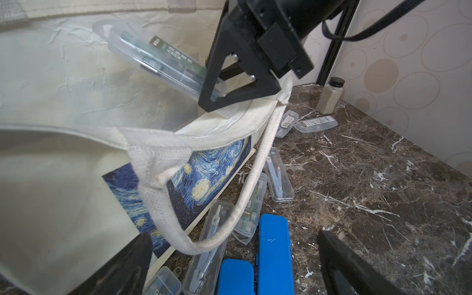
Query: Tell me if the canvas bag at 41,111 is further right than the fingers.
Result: no
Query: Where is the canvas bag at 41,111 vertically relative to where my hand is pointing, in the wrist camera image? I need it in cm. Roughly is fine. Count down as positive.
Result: -4
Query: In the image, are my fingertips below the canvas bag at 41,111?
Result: yes
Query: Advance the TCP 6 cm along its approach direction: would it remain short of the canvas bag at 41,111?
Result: yes
